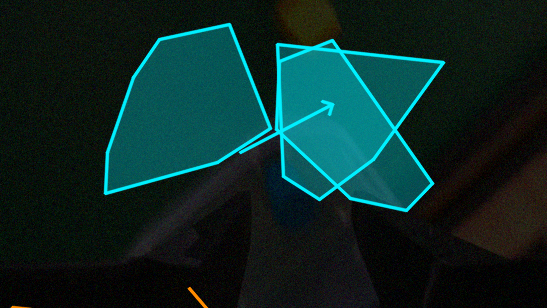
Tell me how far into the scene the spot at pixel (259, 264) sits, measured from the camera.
268 millimeters.
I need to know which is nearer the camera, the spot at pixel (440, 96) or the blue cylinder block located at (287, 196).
The blue cylinder block located at (287, 196).
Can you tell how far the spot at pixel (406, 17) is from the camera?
229 millimeters.
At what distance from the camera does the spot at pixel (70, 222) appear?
231 millimeters.
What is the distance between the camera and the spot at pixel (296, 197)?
185 millimeters.
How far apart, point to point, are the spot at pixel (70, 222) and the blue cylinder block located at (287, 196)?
187 millimeters.
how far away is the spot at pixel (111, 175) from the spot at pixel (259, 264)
153 millimeters.
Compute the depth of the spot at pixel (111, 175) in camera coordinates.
225 millimeters.
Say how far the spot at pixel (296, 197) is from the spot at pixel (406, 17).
175 millimeters.
